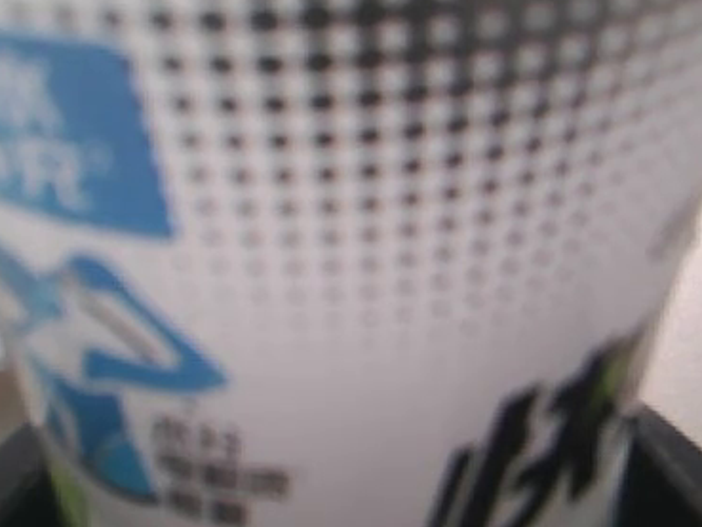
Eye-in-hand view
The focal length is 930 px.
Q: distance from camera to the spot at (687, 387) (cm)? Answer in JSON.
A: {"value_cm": 18.6}
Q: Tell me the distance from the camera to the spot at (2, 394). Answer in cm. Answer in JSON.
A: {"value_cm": 19.1}
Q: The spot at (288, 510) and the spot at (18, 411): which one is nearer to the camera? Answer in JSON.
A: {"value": "spot at (288, 510)"}
